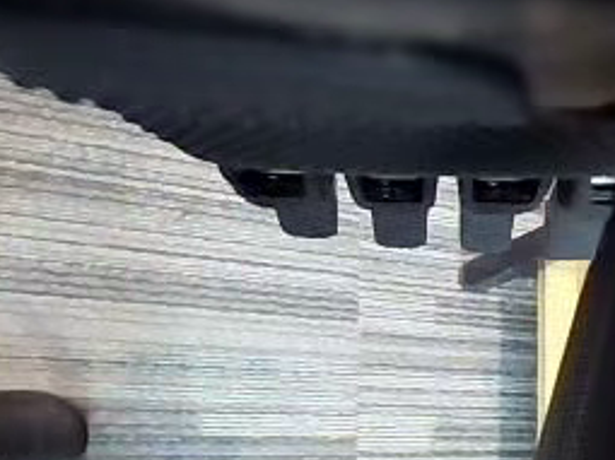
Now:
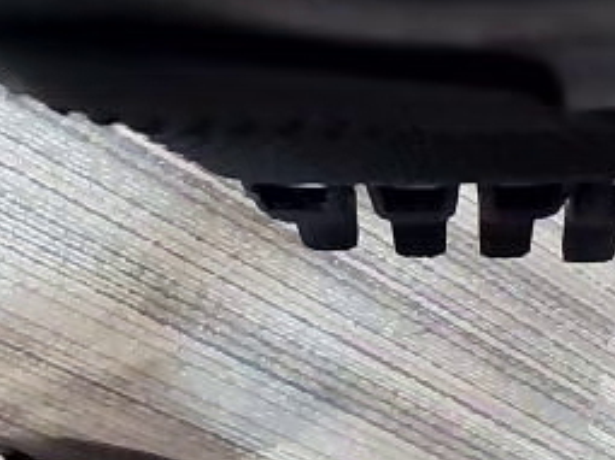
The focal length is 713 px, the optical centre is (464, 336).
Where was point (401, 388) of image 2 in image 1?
[179, 269]
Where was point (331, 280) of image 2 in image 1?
[78, 202]
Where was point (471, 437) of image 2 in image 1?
[256, 286]
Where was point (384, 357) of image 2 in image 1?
[153, 249]
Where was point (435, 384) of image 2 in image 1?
[208, 255]
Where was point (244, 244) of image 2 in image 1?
out of view
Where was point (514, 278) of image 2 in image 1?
hidden
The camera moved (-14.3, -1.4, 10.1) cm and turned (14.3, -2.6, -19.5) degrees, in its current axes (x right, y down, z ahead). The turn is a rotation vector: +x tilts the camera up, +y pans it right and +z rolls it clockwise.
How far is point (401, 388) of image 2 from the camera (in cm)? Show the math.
Match in image 1: (179, 269)
Lens distortion: small
With the camera's turn undone = (179, 269) rotated by (-14.3, 2.6, 19.5) degrees = (225, 360)
Shift in x = 225 - 401 = -176 px
Pixels from centre = 225 - 464 = -239 px
Depth = (focal length * move right - pixels from centre * move ahead) / shift = (713 * (-14.3) - (-239) * 10.1) / (-176) = (-10195.9 - (-2413.9)) / (-176) = -7782 / (-176) = 44.2 cm
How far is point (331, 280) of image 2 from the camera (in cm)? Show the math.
Match in image 1: (78, 202)
Lens distortion: small
With the camera's turn undone = (78, 202) rotated by (-14.3, 2.6, 19.5) degrees = (165, 270)
Shift in x = 165 - 331 = -166 px
Pixels from centre = 165 - 464 = -299 px
Depth = (focal length * move right - pixels from centre * move ahead) / shift = (713 * (-14.3) - (-299) * 10.1) / (-166) = (-10195.9 - (-3019.9)) / (-166) = -7176 / (-166) = 43.2 cm
